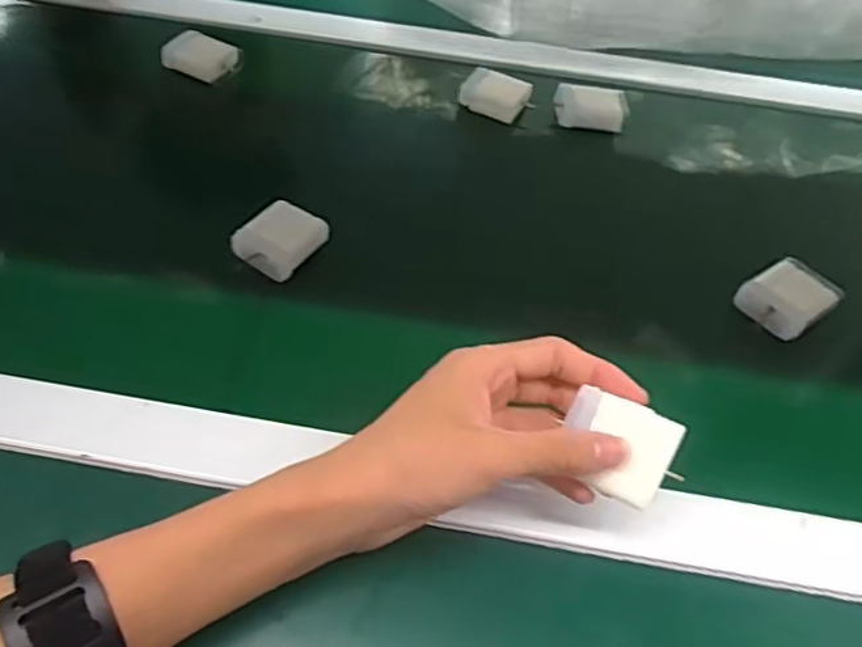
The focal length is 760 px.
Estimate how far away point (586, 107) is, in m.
0.597
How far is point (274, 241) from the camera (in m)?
0.469
